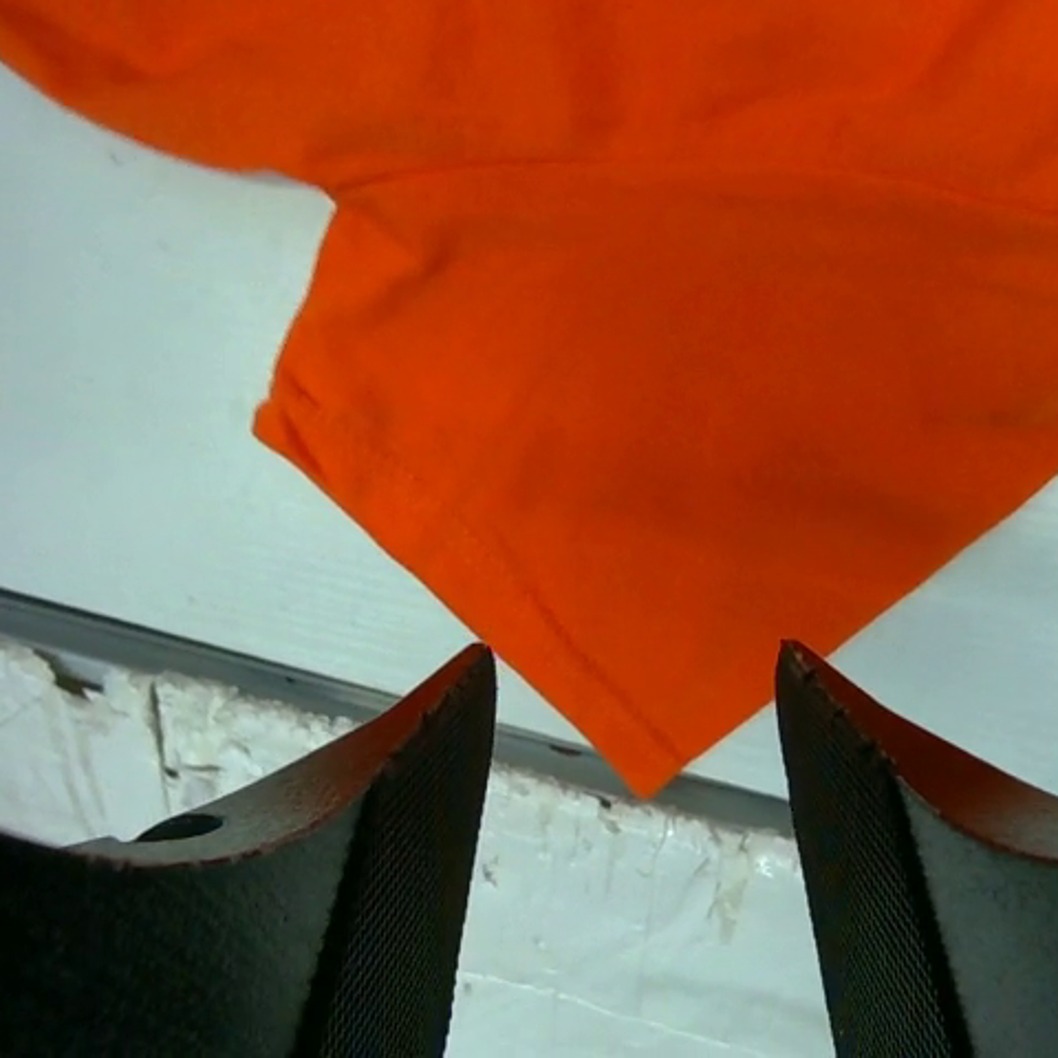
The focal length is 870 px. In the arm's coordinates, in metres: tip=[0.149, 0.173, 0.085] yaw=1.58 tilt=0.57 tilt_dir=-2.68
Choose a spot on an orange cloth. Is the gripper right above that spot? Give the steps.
Orange cloth: pixel (713, 307)
Where the gripper would land: (720, 514)
Error right in the picture ≈ -0.003 m
Error up in the picture ≈ 0.050 m
Picture right, in the arm's axes = (cos(yaw), sin(yaw)) = (cos(1.58), sin(1.58)) = (-0.009, 1.000)
Picture up, in the arm's axes = (-sin(yaw), cos(yaw)) = (-1.000, -0.009)
Move = error right × picture right + error up × picture up = -0.003 × (-0.009, 1.000) + 0.050 × (-1.000, -0.009) = (-0.050, -0.003) m
Target = tip + move = (0.149, 0.173) + (-0.050, -0.003) = (0.099, 0.170) m
Distance to move = √((-0.050)² + (-0.003)²) = 0.050 m
Lined up (within 0.02 m)? 0.050 ≥ 0.02, so no
